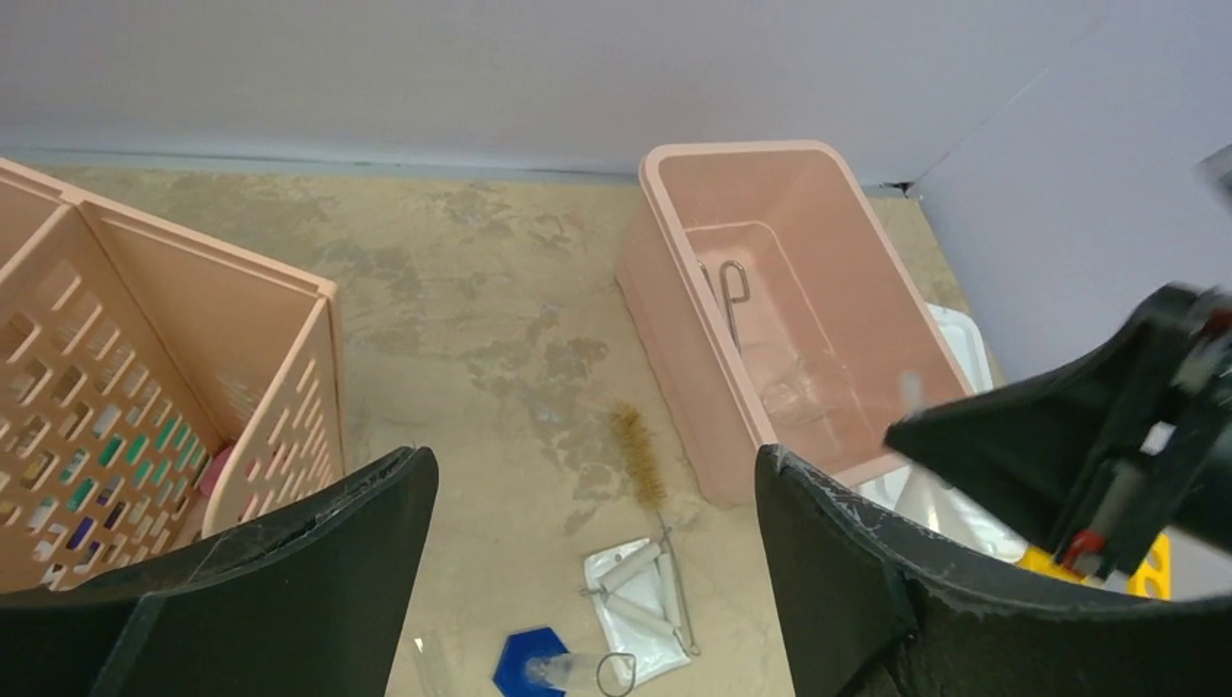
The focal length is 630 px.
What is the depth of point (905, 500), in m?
0.598
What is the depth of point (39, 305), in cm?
19.7
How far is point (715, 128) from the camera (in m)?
0.654
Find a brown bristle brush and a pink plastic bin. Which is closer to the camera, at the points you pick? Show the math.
Brown bristle brush: at (631, 431), depth ~ 53.8 cm
Pink plastic bin: at (840, 362), depth ~ 60.1 cm
Compare the depths: 53.8 < 60.1
Answer: brown bristle brush
